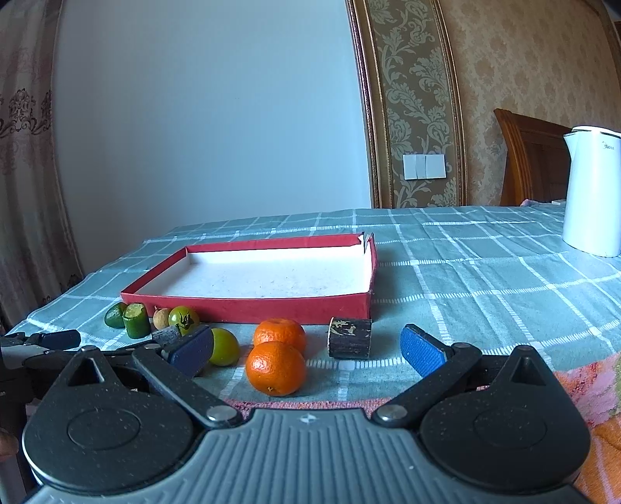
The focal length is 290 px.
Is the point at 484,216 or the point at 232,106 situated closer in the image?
the point at 484,216

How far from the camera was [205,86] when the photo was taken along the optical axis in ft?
2.790

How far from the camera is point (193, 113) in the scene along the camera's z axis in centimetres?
87.9

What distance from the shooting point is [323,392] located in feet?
0.653

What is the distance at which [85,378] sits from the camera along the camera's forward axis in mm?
63

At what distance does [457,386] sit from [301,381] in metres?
0.145

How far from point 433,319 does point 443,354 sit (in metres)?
0.195

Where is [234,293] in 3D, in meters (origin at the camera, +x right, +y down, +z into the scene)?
(-0.095, 0.046, 0.370)

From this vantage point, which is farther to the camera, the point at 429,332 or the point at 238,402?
the point at 429,332

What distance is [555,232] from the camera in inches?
17.69

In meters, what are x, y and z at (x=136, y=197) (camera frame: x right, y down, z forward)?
(-0.643, -0.232, 0.946)

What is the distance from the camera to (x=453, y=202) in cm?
100.1

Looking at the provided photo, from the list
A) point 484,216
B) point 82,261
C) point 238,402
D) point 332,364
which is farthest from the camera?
point 82,261

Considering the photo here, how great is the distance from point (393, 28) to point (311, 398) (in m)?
1.142

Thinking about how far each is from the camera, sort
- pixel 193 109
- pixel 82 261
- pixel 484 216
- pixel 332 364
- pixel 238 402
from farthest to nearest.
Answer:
pixel 82 261 → pixel 193 109 → pixel 484 216 → pixel 332 364 → pixel 238 402

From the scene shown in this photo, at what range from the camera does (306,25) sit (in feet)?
2.572

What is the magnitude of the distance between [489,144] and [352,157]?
63.4cm

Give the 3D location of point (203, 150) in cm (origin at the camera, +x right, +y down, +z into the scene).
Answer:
(-36.2, -38.0, 92.6)

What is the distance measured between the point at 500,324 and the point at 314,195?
0.838 metres

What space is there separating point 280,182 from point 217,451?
0.990 m

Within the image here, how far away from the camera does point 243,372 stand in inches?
8.97

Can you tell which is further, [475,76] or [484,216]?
[475,76]

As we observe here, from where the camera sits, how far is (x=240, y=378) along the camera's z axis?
0.221 m
